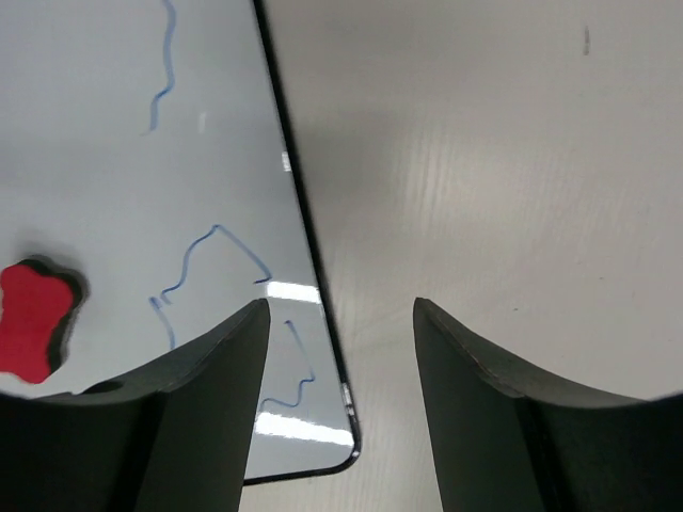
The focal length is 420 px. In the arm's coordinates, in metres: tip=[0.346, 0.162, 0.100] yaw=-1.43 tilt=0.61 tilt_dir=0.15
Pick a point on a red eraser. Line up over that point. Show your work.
Red eraser: pixel (41, 296)
Going straight down, the gripper lands at: (342, 251)
Offset right in the picture ≈ -0.161 m
Offset up in the picture ≈ -0.020 m
Picture right, in the arm's axes = (cos(yaw), sin(yaw)) = (cos(-1.43), sin(-1.43)) = (0.140, -0.990)
Picture up, in the arm's axes = (-sin(yaw), cos(yaw)) = (0.990, 0.140)
Move = offset right × picture right + offset up × picture up = -0.161 × (0.140, -0.990) + (-0.020) × (0.990, 0.140) = (-0.042, 0.157) m
New position = tip + move = (0.346, 0.162) + (-0.042, 0.157) = (0.304, 0.319) m
Distance to move = √((-0.042)² + 0.157²) = 0.163 m
Already lined up (within 0.02 m)? 0.163 ≥ 0.02, so no
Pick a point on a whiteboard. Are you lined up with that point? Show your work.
Whiteboard: pixel (147, 176)
Going straight down, the gripper lands at: (342, 251)
Offset right in the picture ≈ -0.104 m
Offset up in the picture ≈ 0.042 m
Picture right, in the arm's axes = (cos(yaw), sin(yaw)) = (cos(-1.43), sin(-1.43)) = (0.140, -0.990)
Picture up, in the arm's axes = (-sin(yaw), cos(yaw)) = (0.990, 0.140)
Move = offset right × picture right + offset up × picture up = -0.104 × (0.140, -0.990) + 0.042 × (0.990, 0.140) = (0.027, 0.109) m
New position = tip + move = (0.346, 0.162) + (0.027, 0.109) = (0.373, 0.271) m
Distance to move = √(0.027² + 0.109²) = 0.112 m
Lined up (within 0.02 m)? 0.112 ≥ 0.02, so no
